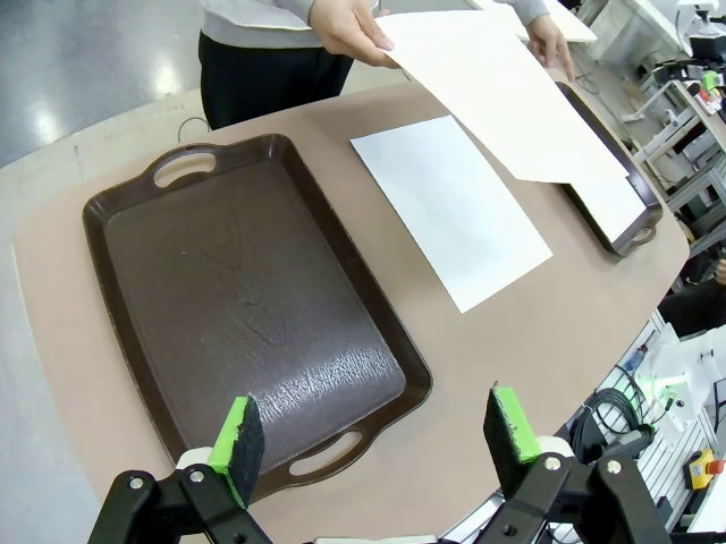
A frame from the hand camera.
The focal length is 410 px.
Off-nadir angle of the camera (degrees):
28°
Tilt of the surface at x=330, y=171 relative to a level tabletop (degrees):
0°
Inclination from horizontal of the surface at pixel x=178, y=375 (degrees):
1°
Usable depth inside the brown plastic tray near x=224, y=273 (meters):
0.020 m
